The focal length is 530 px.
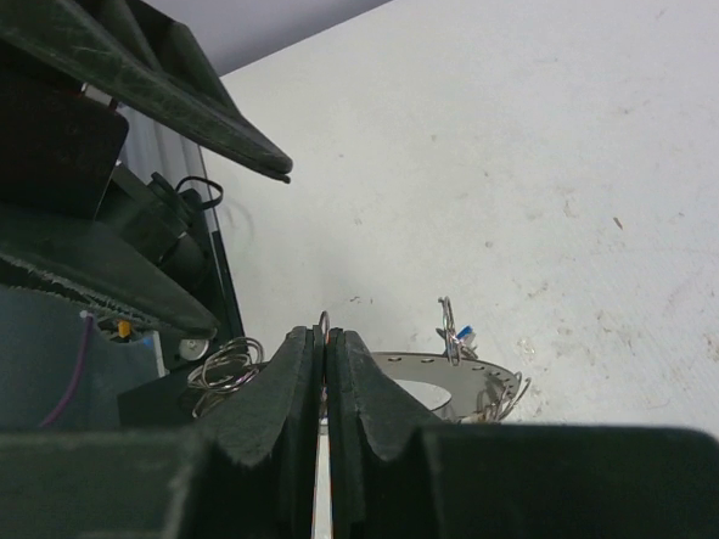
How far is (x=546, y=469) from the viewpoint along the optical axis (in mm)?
33

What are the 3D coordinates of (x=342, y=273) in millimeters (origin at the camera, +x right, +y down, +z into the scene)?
(-16, 4, 500)

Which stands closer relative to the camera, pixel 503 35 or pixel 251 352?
pixel 251 352

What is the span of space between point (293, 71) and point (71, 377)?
1.393 feet

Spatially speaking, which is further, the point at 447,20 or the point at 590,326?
the point at 447,20

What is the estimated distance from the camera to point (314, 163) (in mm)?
567

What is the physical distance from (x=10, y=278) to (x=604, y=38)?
0.60 meters

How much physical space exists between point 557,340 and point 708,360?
0.347ft

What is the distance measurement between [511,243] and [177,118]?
1.306 ft

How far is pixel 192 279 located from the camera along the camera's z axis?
19.68 inches

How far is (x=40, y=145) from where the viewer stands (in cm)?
15.0

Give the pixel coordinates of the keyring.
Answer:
[459,348]

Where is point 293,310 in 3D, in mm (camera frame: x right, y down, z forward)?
(-62, 39, 493)

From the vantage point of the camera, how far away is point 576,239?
0.47 m

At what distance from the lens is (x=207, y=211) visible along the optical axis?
569 mm

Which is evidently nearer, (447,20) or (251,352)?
(251,352)

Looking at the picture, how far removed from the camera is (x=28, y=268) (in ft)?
0.42

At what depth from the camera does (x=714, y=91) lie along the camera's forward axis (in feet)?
1.66
